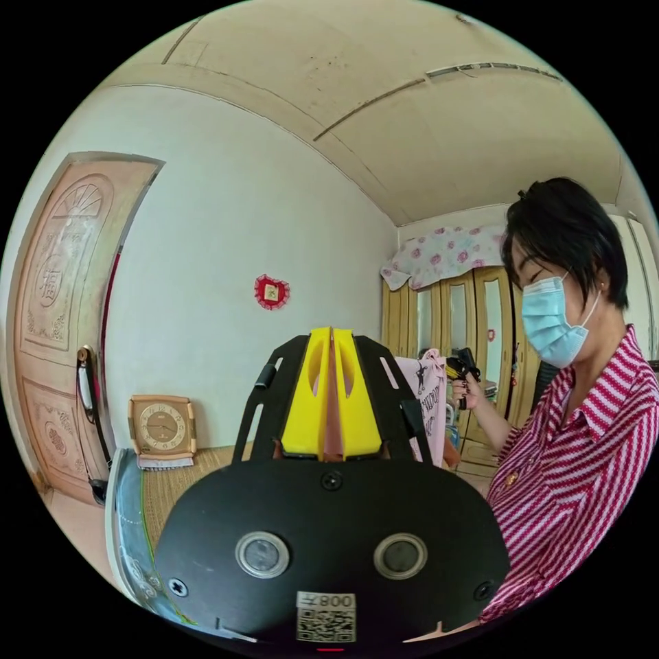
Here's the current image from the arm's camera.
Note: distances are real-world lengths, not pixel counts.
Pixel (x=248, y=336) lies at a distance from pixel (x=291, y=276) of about 544 mm.
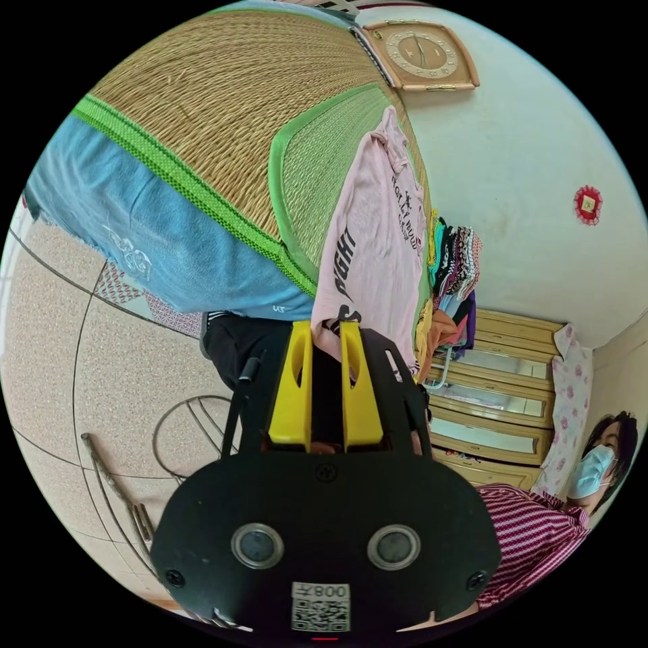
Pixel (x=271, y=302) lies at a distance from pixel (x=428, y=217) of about 971 mm.
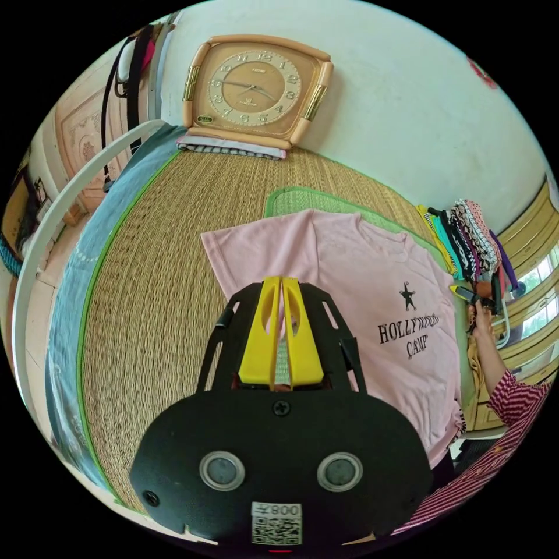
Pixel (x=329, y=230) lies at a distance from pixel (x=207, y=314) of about 263 mm.
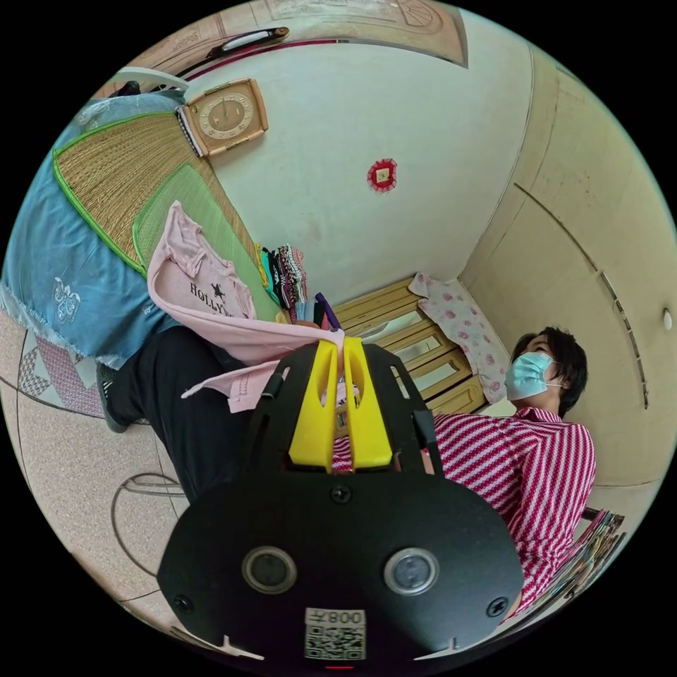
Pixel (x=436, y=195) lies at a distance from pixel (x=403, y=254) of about 738 mm.
